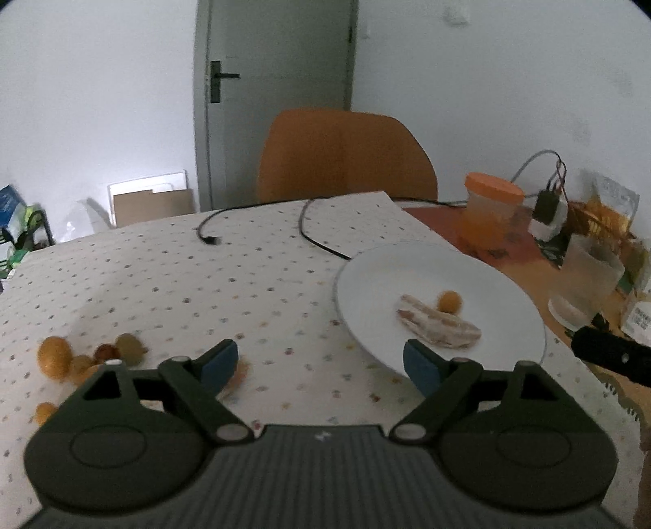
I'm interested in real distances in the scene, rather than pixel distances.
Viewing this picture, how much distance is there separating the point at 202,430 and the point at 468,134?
1.12 meters

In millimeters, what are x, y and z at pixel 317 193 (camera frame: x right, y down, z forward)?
(-14, -188, 702)

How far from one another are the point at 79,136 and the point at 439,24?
1763mm

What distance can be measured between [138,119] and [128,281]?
1.39m

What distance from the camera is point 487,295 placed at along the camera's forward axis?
0.966 ft

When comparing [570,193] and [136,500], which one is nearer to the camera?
[136,500]

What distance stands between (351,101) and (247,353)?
5.614ft

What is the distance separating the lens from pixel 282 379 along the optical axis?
8.61 inches

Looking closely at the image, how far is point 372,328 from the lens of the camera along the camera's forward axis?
250 mm

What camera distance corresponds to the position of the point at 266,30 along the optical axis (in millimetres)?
1176

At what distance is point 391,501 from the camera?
0.04 meters

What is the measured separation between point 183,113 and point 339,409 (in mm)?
1593

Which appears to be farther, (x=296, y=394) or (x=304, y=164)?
(x=304, y=164)

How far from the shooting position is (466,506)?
3.5 centimetres

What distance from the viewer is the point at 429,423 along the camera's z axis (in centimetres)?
6.2

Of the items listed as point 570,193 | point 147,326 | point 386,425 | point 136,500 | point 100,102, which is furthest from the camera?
point 100,102

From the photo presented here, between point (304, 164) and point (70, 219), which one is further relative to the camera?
point (70, 219)

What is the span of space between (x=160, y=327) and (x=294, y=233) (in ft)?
0.75

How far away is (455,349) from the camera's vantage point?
0.25 metres

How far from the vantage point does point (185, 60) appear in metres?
1.13

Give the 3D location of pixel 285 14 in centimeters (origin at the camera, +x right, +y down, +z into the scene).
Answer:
(-20.0, -135.9, 115.7)

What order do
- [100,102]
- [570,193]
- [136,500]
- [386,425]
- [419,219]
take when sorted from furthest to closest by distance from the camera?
[100,102], [570,193], [419,219], [386,425], [136,500]

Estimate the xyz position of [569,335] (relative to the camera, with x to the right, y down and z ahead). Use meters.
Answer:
(0.296, 0.075, 0.271)
